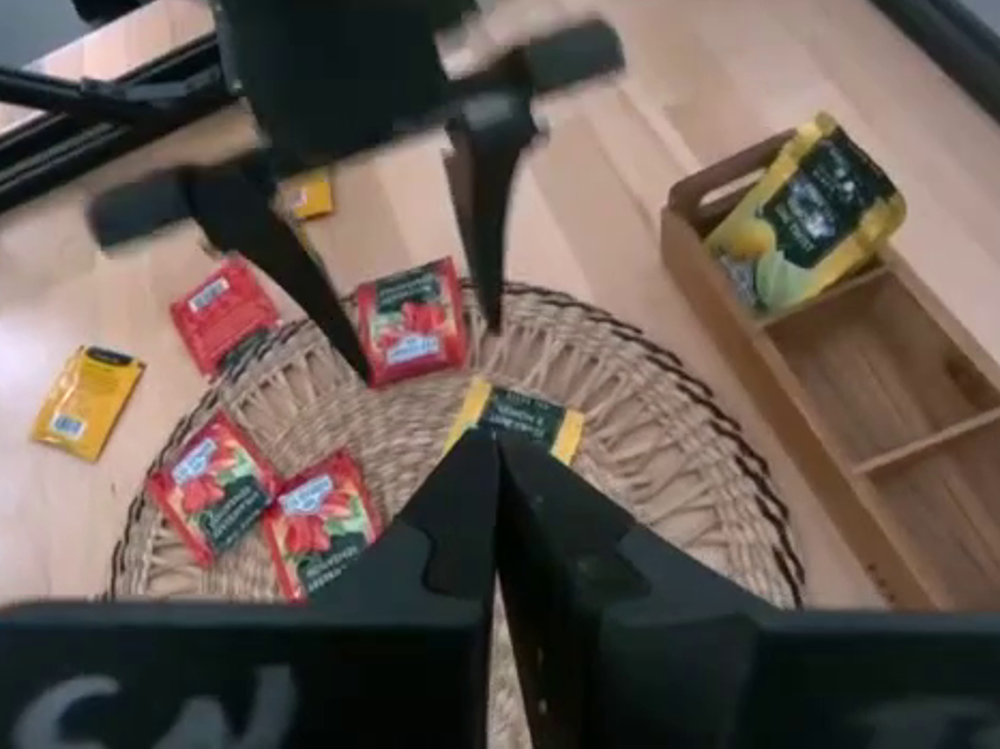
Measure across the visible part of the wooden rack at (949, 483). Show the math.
Actual span ~ 8.9 cm
Opposite edges: (806, 475), (962, 334)
Span in the image = sqrt((962 - 806)**2 + (475 - 334)**2) = 210 px
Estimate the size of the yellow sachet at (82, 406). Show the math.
Actual span ~ 7.3 cm
Opposite edges: (62, 446), (112, 351)
Span in the image = sqrt((112 - 62)**2 + (446 - 351)**2) = 107 px
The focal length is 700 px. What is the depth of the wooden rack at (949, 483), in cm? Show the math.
Distance from the camera = focal length * actual span / span in the image = 700 * 8.9 / 210 = 29.7 cm
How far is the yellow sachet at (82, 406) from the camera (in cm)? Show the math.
Distance from the camera = focal length * actual span / span in the image = 700 * 7.3 / 107 = 47.8 cm
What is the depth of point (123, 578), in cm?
41.8
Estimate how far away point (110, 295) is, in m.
0.526
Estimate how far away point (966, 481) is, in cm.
30.5
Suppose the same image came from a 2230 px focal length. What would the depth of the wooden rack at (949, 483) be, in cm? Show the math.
Distance from the camera = focal length * actual span / span in the image = 2230 * 8.9 / 210 = 94.5 cm
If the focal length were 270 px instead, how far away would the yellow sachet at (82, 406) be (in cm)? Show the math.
Distance from the camera = focal length * actual span / span in the image = 270 * 7.3 / 107 = 18.4 cm
